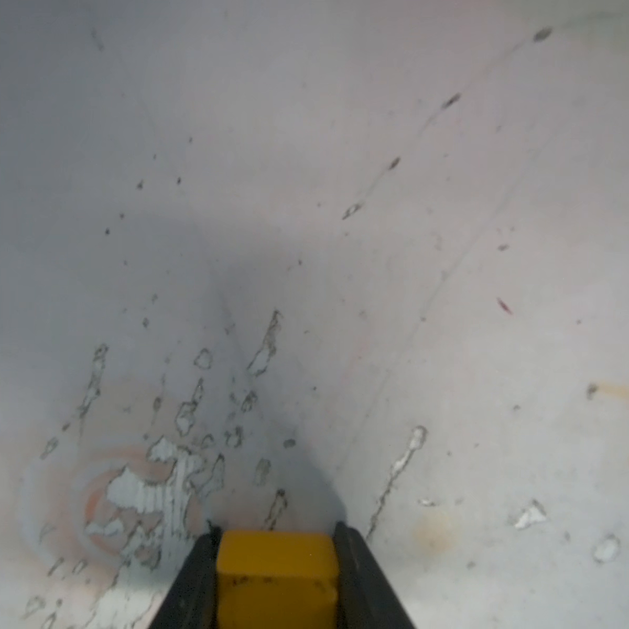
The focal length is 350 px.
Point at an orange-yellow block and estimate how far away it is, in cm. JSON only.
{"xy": [277, 571], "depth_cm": 7.8}
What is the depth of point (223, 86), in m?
0.08
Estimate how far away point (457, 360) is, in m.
0.09
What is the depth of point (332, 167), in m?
0.08
